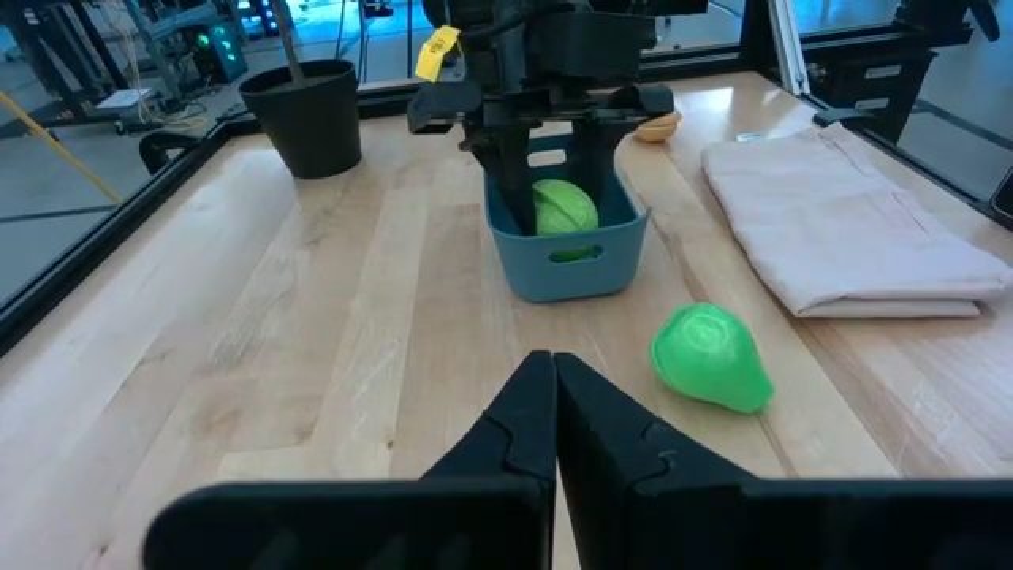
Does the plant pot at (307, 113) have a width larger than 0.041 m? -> yes
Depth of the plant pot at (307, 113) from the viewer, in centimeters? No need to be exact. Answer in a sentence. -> The z-distance from the camera to the plant pot at (307, 113) is 51 cm.
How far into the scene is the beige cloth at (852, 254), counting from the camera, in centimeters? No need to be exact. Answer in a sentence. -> Measured from the camera, the beige cloth at (852, 254) is 33 cm away.
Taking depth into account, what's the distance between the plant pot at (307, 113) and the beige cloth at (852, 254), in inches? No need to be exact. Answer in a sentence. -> The segment joining the plant pot at (307, 113) and the beige cloth at (852, 254) has a length of 19 in.
